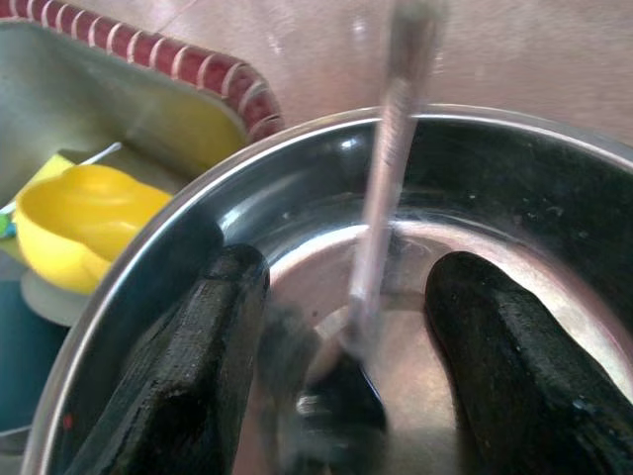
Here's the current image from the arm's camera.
The distance from the spot at <202, 49> to the spoon at <381, 188> is 13.7 centimetres.
Between the spot at <406, 259> and the spot at <202, 49>, the one lying at greater depth is the spot at <202, 49>.
The vector from the spot at <29, 163> to the spot at <327, 167> has a length of 35.4 centimetres.
